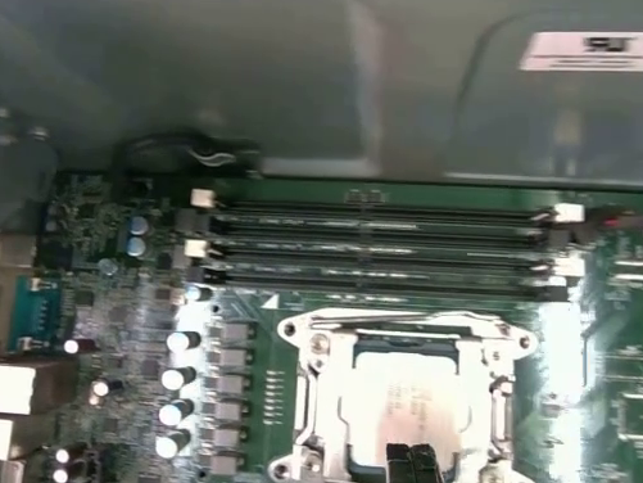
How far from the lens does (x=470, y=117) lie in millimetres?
145

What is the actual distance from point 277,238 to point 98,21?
116 millimetres

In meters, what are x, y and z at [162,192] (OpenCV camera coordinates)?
(-0.069, -0.022, 0.227)

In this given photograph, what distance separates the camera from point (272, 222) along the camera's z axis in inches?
8.53

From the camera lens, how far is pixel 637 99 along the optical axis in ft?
0.409

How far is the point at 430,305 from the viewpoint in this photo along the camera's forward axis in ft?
0.674

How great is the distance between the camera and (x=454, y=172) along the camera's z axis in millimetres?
200

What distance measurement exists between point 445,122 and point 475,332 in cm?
9.0

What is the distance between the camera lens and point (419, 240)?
0.682 feet

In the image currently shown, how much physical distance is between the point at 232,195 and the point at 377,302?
77mm

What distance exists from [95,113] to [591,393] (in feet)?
0.678

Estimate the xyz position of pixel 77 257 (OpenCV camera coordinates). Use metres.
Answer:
(-0.106, 0.007, 0.227)

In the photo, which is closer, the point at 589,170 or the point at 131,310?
the point at 589,170

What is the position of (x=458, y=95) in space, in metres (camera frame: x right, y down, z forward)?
(0.036, -0.038, 0.131)

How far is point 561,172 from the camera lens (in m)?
0.191

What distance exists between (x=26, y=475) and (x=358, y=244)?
0.522 feet

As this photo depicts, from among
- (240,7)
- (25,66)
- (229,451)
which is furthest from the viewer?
(229,451)

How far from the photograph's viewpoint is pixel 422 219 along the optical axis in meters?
0.209

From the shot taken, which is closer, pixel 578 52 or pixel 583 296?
pixel 578 52

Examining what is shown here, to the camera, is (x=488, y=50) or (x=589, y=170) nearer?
(x=488, y=50)

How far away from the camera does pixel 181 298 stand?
8.56 inches

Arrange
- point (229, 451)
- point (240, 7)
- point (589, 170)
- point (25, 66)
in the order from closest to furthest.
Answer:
point (240, 7)
point (25, 66)
point (589, 170)
point (229, 451)

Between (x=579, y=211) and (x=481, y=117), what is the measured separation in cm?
7.0
